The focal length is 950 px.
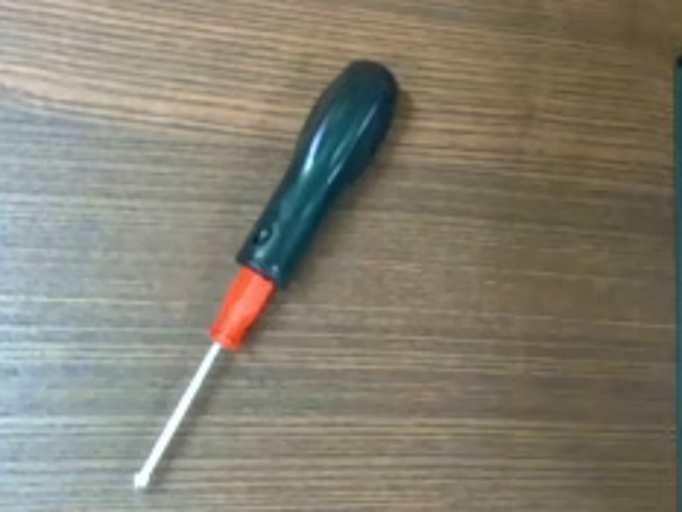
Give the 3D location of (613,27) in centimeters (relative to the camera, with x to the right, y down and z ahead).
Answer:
(9.5, -7.9, 32.7)

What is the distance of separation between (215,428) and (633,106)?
0.574 ft

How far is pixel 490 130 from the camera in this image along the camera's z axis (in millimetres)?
318

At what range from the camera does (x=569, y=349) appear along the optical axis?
304mm

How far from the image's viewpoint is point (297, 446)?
0.968 ft

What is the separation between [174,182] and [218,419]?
7.4 cm

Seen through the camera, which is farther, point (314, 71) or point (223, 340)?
point (314, 71)

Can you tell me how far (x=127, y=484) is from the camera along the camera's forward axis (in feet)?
0.956

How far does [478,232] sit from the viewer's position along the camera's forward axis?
1.019 ft

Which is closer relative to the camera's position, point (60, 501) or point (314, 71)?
point (60, 501)

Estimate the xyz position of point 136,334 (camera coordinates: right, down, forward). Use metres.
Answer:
(-0.060, 0.024, 0.300)

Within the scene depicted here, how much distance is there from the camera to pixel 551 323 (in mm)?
305

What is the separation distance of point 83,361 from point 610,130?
0.184 meters

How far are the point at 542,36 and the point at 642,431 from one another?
0.138 m

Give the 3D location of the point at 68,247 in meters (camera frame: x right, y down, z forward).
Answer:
(-0.079, -0.002, 0.305)

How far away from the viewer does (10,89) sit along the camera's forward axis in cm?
31.4

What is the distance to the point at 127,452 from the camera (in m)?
0.293

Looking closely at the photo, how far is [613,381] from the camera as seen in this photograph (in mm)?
302

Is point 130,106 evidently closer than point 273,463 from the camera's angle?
No

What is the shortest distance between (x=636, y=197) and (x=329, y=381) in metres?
0.120

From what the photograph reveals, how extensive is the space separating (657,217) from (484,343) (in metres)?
0.075
